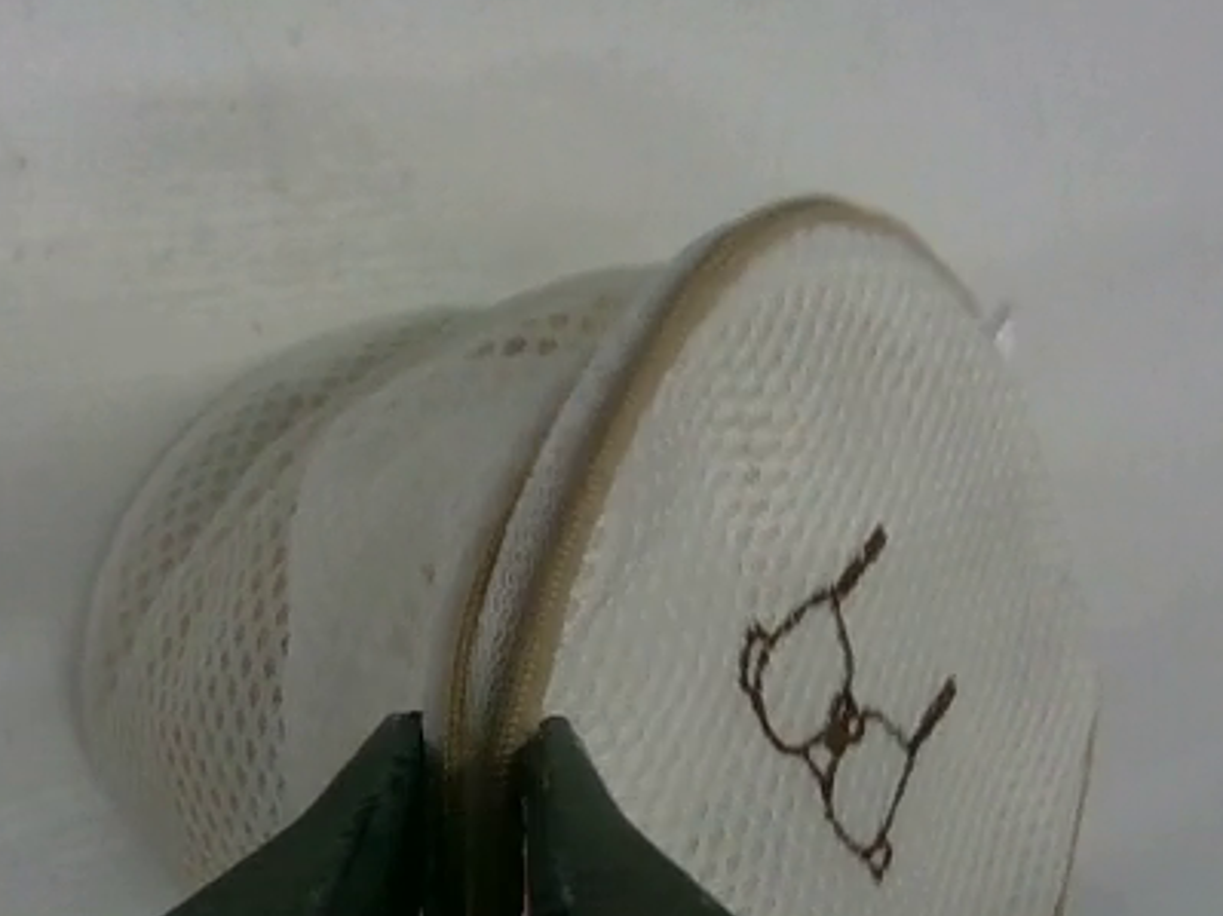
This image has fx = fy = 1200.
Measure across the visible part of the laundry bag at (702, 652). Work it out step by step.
True size ~ 18.9 cm
Edges: (142, 821), (1061, 545)
Size in the image = sqrt((1061 - 142)**2 + (821 - 545)**2) = 960 px
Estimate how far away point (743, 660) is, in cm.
17.5
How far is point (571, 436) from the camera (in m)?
0.148
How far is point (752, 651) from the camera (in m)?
0.176
